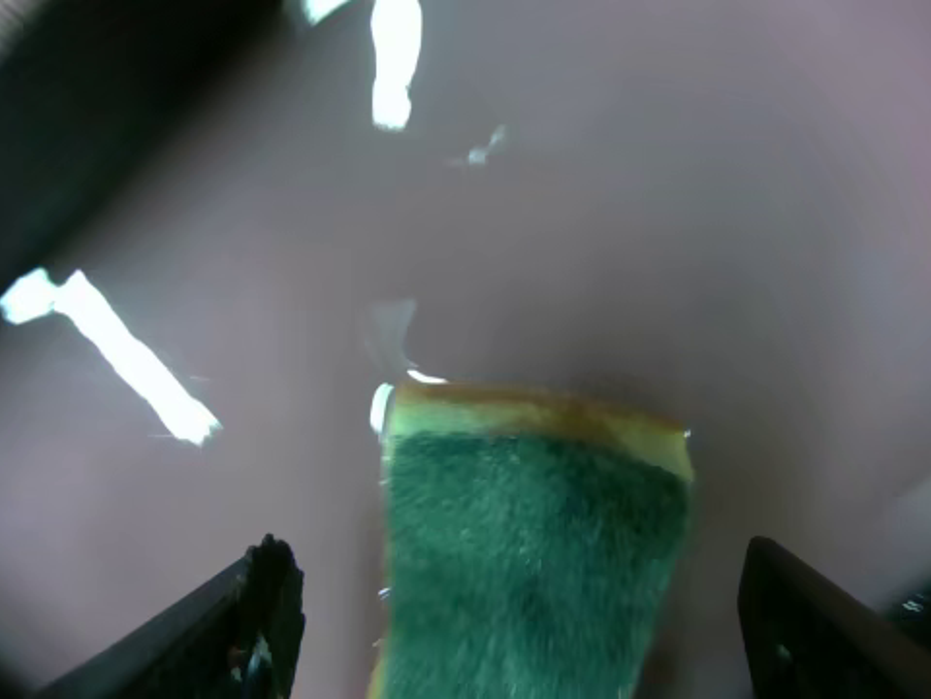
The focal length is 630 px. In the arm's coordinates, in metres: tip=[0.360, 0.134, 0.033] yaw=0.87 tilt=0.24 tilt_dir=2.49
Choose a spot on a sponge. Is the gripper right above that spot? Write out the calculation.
Sponge: pixel (540, 482)
Where the gripper would land: (517, 530)
Error right in the image ≈ 0.004 m
Error up in the image ≈ 0.008 m
Image right, in the arm's axes = (cos(yaw), sin(yaw)) = (cos(0.87), sin(0.87)) = (0.645, 0.764)
Image up, in the arm's axes = (-sin(yaw), cos(yaw)) = (-0.764, 0.645)
Move = error right * image right + error up * image up = 0.004 * (0.645, 0.764) + 0.008 * (-0.764, 0.645) = (-0.004, 0.008) m
Goal = tip + move = (0.360, 0.134) + (-0.004, 0.008) = (0.356, 0.142) m
Length of the move = sqrt((-0.004)^2 + 0.008^2) = 0.009 m
Lined up (within 0.02 m)? 0.009 < 0.02, so yes
